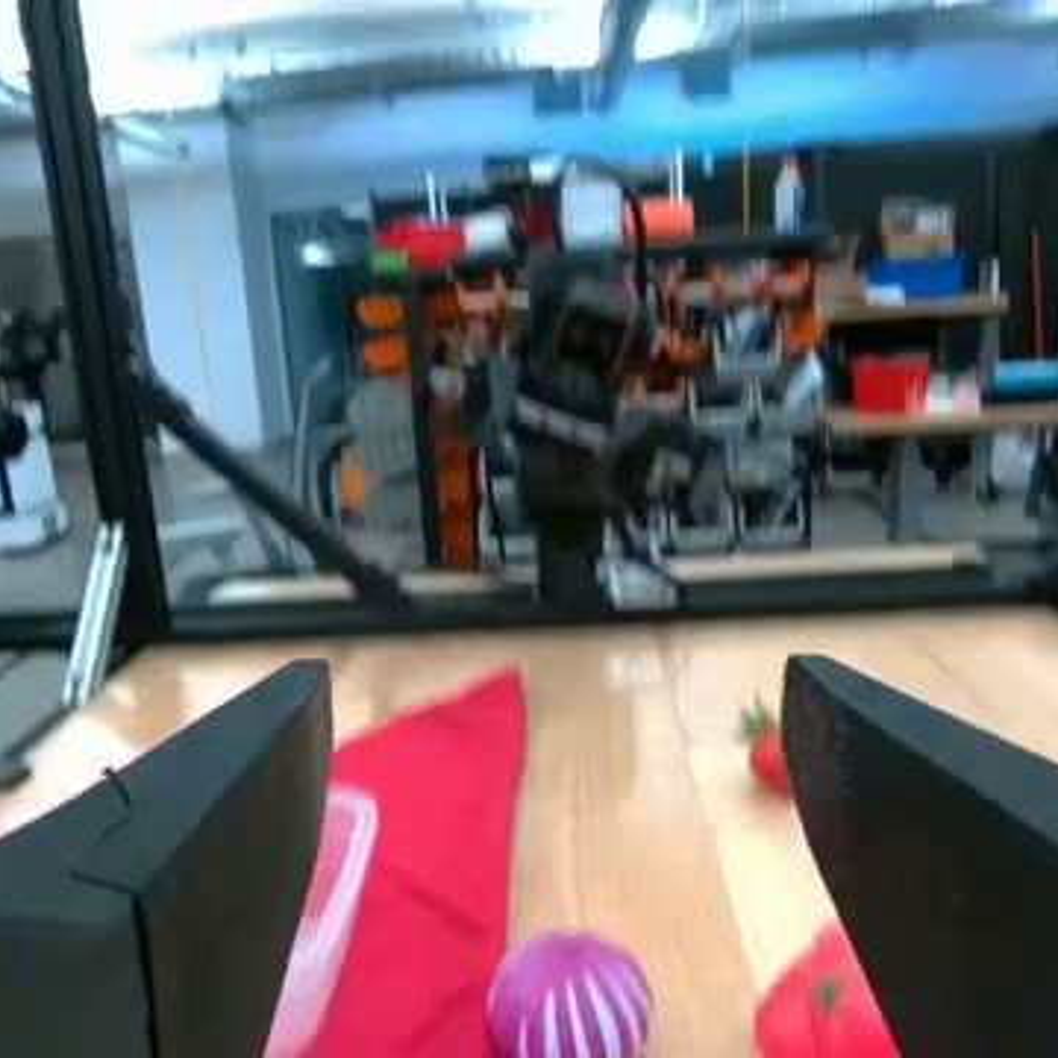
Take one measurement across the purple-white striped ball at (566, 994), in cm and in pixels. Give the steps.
True size ≈ 5.3 cm
Edges: (492, 994), (650, 994)
Apparent size = 650 − 492 = 158 px
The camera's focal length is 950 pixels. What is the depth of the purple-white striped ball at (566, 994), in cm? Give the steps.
Depth = focal length × true size ÷ apparent size = 950 × 5.3 ÷ 158 = 31.9 cm
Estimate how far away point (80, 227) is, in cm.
72.9
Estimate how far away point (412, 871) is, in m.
0.441
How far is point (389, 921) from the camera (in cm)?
40.5
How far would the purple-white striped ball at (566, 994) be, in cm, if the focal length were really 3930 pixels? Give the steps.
Depth = focal length × true size ÷ apparent size = 3930 × 5.3 ÷ 158 = 131.8 cm
